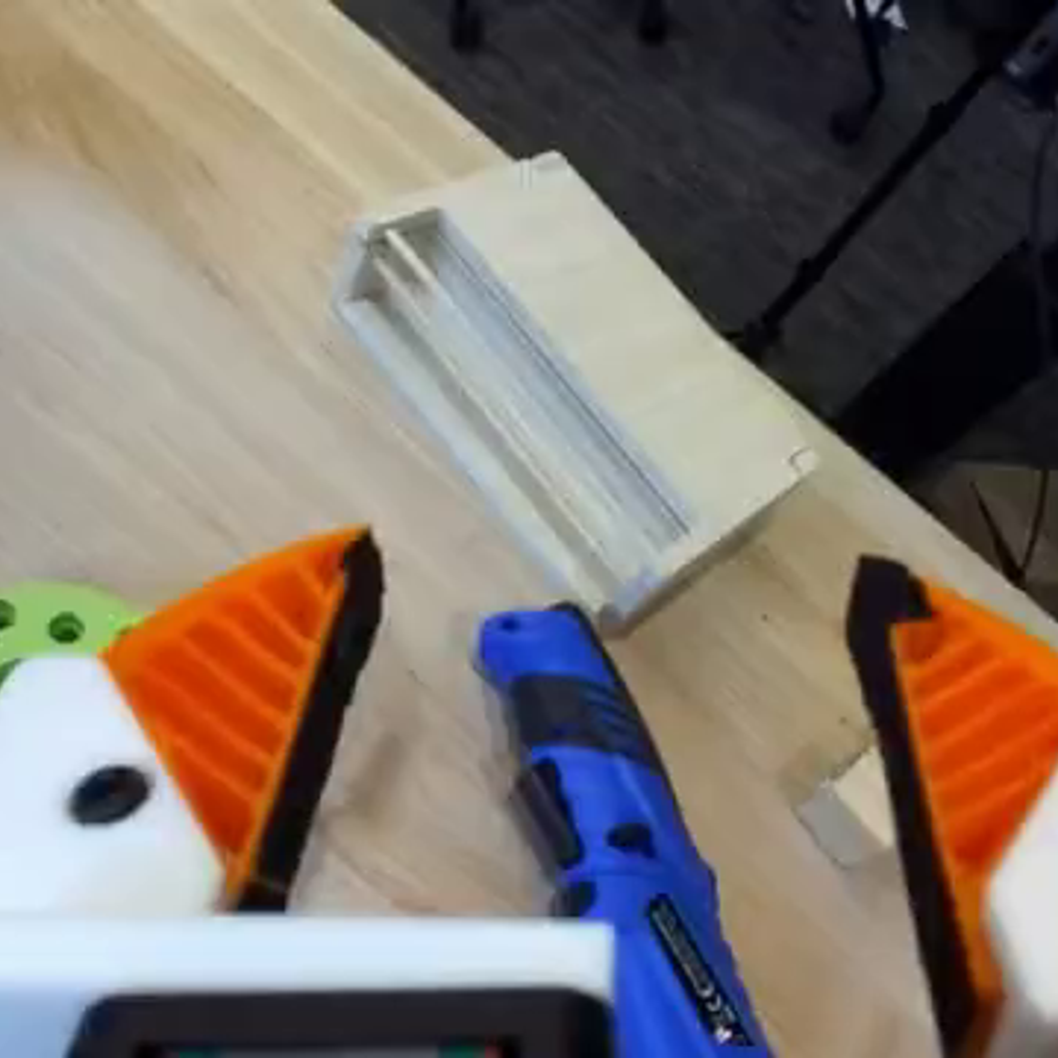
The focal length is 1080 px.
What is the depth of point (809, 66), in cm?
245.3
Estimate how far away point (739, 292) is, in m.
1.950
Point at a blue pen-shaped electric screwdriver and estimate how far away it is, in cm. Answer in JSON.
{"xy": [633, 880], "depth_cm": 33.9}
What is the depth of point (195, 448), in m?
0.395
